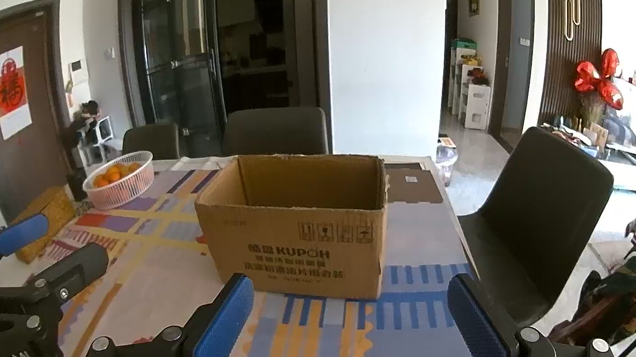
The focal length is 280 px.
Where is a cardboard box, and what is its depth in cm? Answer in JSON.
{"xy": [299, 225], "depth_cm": 30.1}
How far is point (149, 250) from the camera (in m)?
0.443
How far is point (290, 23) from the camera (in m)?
1.455
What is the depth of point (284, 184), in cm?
44.1
